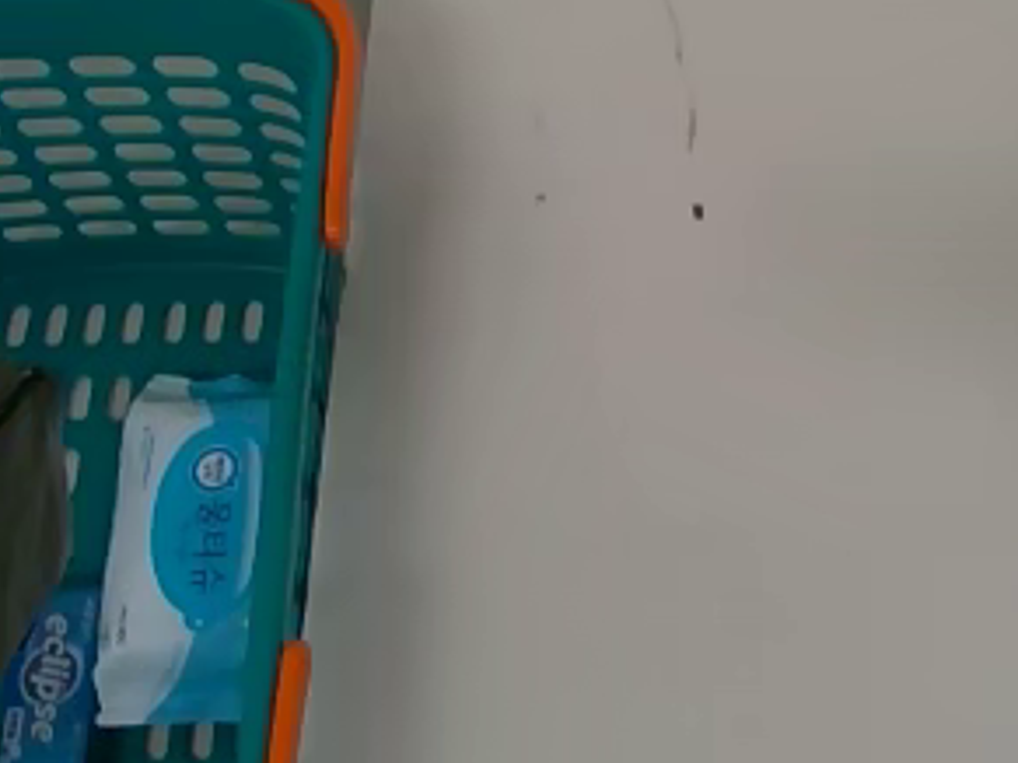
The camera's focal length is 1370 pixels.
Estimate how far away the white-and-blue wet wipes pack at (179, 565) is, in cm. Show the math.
Physical span ≈ 13.8 cm
Edges: (165, 721), (197, 383)
Span in the image = √((197 - 165)² + (721 - 383)²) = 340 px
Distance = focal length · physical span / span in the image = 1370 · 13.8 / 340 = 55.6 cm
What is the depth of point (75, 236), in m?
0.628
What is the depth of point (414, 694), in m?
0.423
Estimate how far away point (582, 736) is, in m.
0.417
